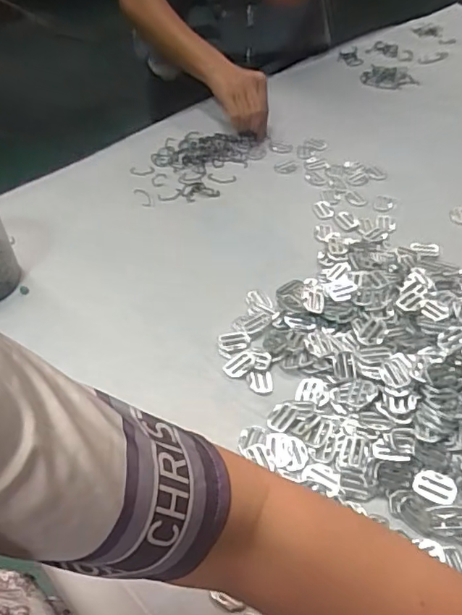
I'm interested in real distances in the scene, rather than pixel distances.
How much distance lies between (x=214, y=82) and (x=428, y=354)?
55.9cm

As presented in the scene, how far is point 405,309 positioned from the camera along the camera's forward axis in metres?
0.57

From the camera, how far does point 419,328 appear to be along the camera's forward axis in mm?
557

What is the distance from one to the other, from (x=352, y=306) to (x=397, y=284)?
6.0 cm

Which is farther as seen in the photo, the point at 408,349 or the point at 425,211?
the point at 425,211

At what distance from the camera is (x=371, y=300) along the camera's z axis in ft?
1.94

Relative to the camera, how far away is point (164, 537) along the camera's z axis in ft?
0.81

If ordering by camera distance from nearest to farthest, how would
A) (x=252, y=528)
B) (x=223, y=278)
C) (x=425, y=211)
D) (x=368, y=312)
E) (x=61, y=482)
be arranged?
(x=61, y=482)
(x=252, y=528)
(x=368, y=312)
(x=223, y=278)
(x=425, y=211)

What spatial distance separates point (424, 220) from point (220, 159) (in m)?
0.30

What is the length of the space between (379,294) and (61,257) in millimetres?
390

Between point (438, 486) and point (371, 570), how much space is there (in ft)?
0.63

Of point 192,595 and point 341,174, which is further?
point 341,174

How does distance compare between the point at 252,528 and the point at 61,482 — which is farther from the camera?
the point at 252,528

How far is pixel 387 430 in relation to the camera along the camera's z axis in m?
0.48

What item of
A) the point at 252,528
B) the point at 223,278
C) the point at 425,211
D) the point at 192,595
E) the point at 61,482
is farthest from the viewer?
the point at 425,211

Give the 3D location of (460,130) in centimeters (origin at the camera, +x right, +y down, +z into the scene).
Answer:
(34.7, -26.3, 87.7)

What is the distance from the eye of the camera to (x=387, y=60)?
1.05m

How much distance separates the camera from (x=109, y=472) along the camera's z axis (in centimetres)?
23.2

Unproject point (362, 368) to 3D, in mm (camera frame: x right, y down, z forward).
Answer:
(129, 62, 533)

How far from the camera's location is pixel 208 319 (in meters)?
0.60

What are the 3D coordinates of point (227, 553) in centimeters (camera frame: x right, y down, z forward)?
(-0.2, 13.9, 28.9)

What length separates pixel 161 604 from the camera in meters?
0.38

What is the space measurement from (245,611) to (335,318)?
31.3cm
